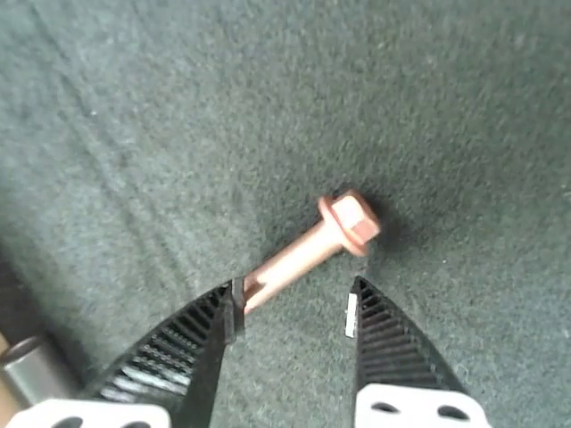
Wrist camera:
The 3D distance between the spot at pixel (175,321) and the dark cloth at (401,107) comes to 91 mm.
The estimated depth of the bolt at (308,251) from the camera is 136 mm.
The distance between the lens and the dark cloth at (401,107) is 127 mm.
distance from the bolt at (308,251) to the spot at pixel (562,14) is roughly 101 mm
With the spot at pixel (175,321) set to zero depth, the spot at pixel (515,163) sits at 33 mm.
